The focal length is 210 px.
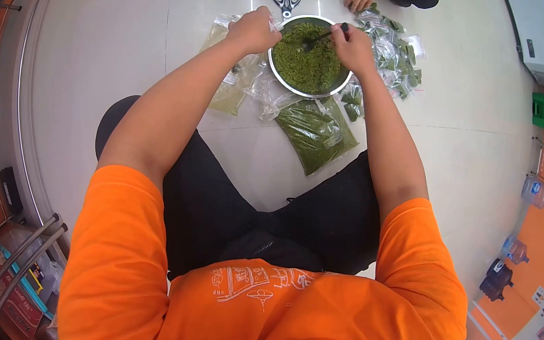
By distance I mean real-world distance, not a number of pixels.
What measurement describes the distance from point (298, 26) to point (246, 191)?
50.7 centimetres

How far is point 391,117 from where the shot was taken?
1.017 feet

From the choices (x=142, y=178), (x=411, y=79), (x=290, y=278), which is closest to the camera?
(x=142, y=178)

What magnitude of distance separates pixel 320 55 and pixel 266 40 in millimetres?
255

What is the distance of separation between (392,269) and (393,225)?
6.8 centimetres

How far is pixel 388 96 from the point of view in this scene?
32.7cm

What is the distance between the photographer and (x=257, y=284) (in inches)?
8.63

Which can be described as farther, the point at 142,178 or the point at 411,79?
the point at 411,79

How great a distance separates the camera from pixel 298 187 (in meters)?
0.65

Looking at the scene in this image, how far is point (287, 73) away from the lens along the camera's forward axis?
51.3cm

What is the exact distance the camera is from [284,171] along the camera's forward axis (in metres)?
0.64

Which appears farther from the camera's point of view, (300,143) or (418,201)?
(300,143)

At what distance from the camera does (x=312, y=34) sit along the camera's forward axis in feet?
1.62

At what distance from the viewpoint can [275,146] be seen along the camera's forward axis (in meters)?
0.62

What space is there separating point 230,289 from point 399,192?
0.948 feet

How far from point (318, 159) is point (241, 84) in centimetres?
30.4

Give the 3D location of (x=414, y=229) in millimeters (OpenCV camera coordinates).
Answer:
(198, 84, 236)

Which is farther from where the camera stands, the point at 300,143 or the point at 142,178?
the point at 300,143

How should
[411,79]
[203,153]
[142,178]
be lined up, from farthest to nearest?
1. [411,79]
2. [203,153]
3. [142,178]

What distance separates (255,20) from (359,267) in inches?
22.07

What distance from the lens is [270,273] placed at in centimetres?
24.9

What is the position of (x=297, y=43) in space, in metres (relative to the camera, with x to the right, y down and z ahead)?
(0.069, -0.364, 0.526)

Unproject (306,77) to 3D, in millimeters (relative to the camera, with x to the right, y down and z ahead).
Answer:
(91, -248, 524)
